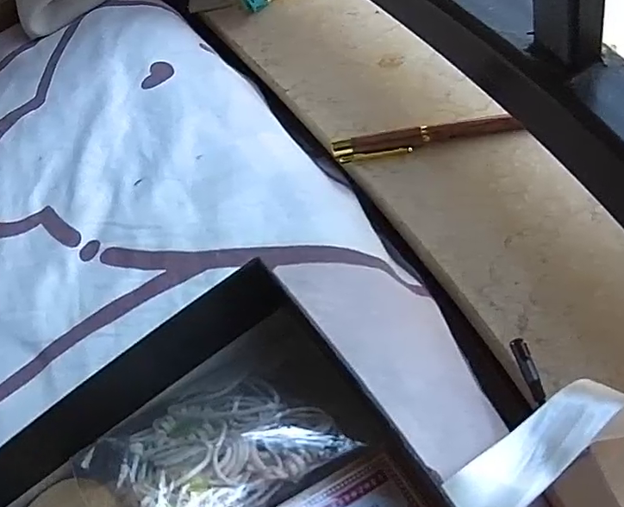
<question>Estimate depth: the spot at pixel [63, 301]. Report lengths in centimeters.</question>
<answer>34.7</answer>
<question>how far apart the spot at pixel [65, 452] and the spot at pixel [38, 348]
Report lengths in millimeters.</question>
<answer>89</answer>
